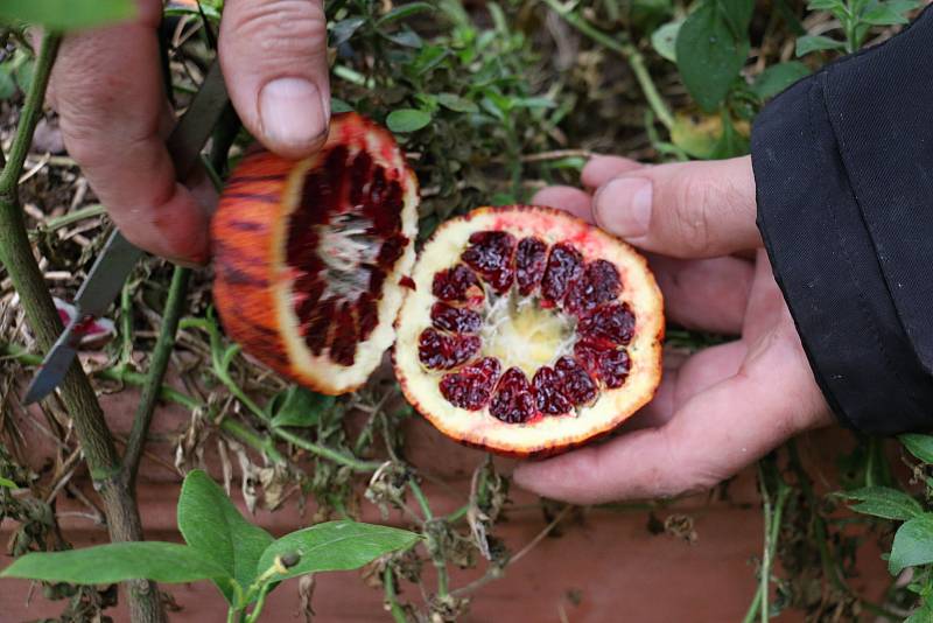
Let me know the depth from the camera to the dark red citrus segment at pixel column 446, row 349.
Roughly 35.3 centimeters.
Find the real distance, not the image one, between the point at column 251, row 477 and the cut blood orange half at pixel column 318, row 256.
Roughly 6.0 centimeters.
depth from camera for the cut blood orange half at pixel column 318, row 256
Approximately 33.2 centimeters.
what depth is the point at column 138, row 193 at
That's 30.6 centimeters.
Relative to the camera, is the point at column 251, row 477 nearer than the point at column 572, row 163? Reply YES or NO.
YES
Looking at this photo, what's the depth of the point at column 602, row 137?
That's 44.8 centimeters.
